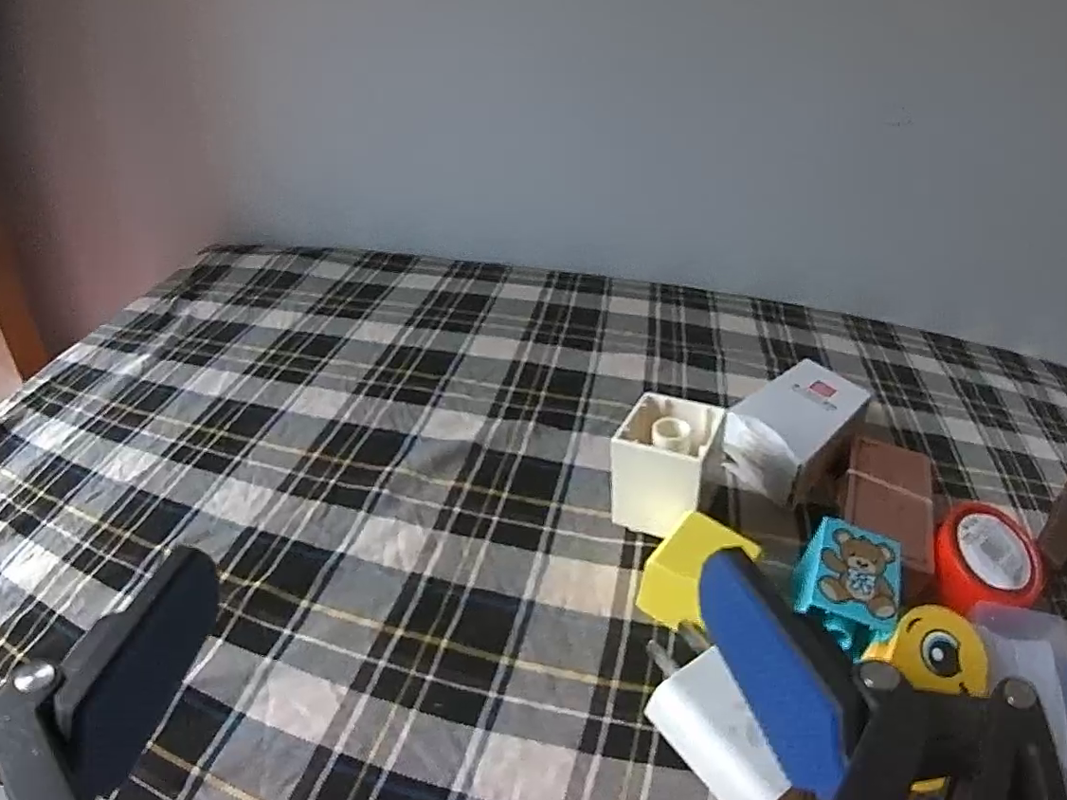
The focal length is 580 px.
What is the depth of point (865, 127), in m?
0.28
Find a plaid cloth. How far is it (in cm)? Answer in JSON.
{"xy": [407, 759], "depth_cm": 13.6}
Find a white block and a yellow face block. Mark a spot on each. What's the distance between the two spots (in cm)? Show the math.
White block: at (655, 485), depth ≈ 18.2 cm
Yellow face block: at (671, 575), depth ≈ 15.4 cm
Gap in the image plane ≈ 2.2 cm
Depth gap = 18.2 - 15.4 = 2.8 cm
Total distance = √(gap in the image plane² + depth gap²) = √(2.2² + 2.8²) = 3.6 cm
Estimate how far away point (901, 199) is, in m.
0.29
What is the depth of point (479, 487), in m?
0.23
